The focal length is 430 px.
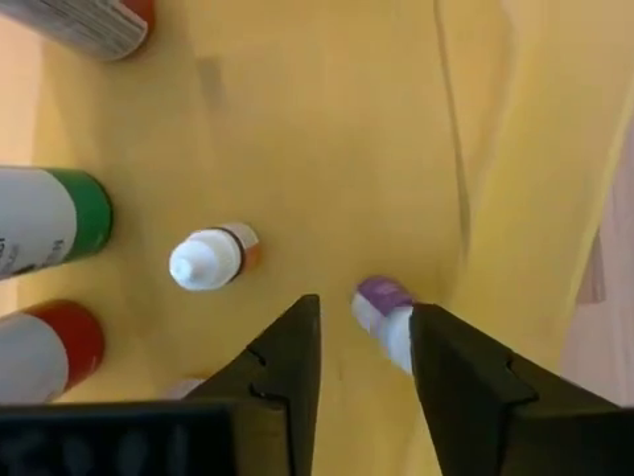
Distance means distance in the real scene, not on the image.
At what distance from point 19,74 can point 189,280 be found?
0.378ft

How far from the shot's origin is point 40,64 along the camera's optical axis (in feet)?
0.530

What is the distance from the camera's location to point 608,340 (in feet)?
0.490

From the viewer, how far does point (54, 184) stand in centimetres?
13.8

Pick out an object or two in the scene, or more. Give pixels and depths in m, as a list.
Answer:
- purple-capped vial (383, 315): 0.142 m

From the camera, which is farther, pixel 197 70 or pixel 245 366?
pixel 197 70

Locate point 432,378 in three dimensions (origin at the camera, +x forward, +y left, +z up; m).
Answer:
(0.084, -0.023, -0.028)

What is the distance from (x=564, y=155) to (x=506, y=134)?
0.069 feet

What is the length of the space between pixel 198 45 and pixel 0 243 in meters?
0.090

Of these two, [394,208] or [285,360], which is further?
[394,208]

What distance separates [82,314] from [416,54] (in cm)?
15.4

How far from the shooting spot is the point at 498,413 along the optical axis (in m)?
0.060

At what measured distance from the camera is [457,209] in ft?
0.493

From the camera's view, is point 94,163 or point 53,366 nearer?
point 53,366

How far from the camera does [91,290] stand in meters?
0.170

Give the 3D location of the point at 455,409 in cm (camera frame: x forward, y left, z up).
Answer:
(7.5, -2.5, -3.1)

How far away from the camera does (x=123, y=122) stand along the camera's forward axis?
0.161 metres

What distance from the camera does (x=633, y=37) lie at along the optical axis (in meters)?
0.137
